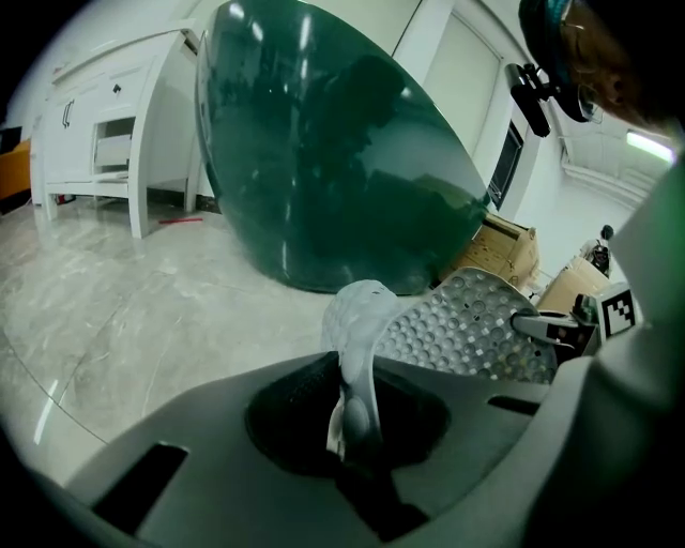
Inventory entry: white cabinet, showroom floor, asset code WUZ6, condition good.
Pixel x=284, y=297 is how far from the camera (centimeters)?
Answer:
42.9
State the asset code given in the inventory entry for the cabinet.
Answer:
WUZ6
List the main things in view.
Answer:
Cabinet, glossy curved object, cardboard boxes, gripper fingers, person's head, tiled floor
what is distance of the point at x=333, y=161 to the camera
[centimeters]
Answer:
26.3
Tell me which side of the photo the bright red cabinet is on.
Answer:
The cabinet is white, and it's on the left.
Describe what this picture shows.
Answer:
A fisheye view from a gripper with grey textured fingers shows a large glossy green curved object on a shiny tiled floor, with a white cabinet to the left and cardboard boxes and part of a person's head to the right.
